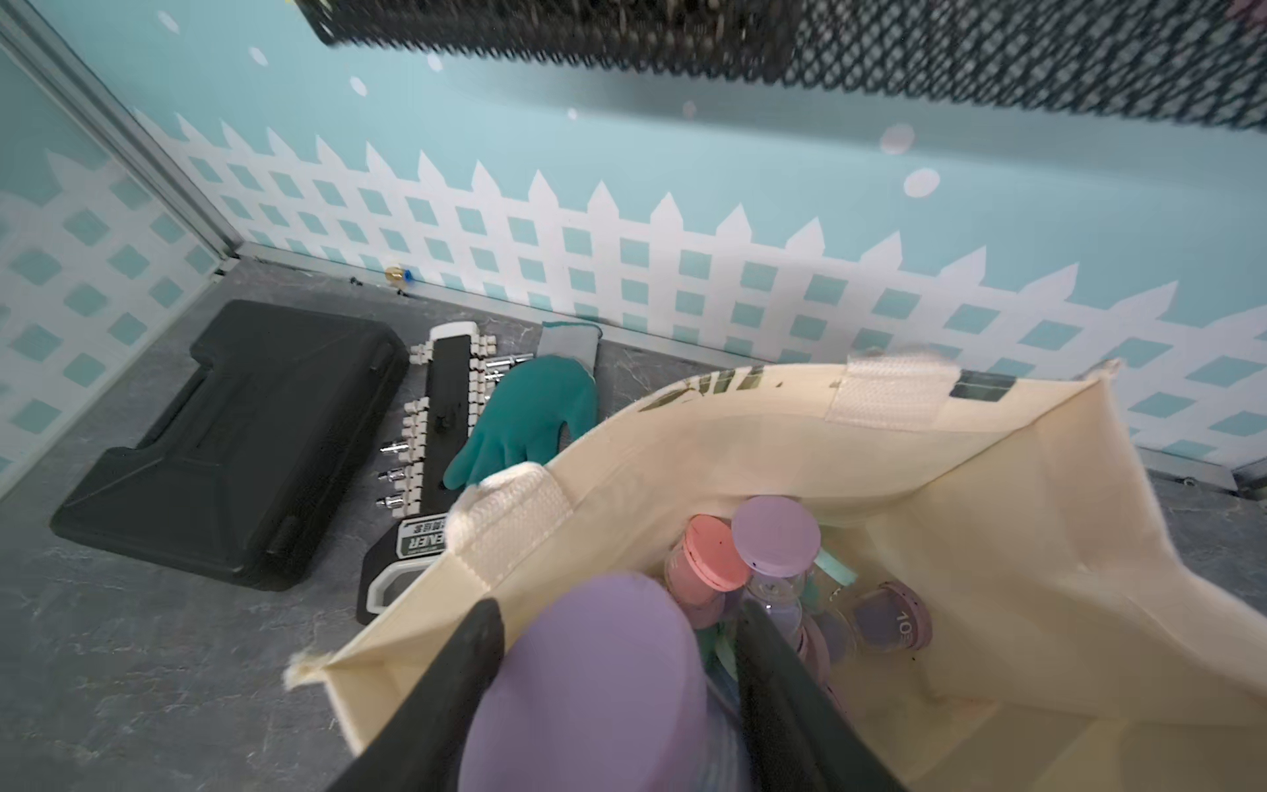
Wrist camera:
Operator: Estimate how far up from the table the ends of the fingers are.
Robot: Roughly 0.287 m.
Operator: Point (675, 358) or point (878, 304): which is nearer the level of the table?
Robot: Point (675, 358).
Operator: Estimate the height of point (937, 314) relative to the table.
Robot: Roughly 0.090 m.
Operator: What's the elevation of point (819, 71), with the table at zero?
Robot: Roughly 0.330 m.
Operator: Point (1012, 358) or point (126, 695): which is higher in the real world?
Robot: Point (1012, 358).
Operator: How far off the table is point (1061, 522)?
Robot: Roughly 0.225 m.
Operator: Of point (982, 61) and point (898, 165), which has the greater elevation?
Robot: Point (982, 61).
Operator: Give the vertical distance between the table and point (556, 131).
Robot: Roughly 0.193 m.
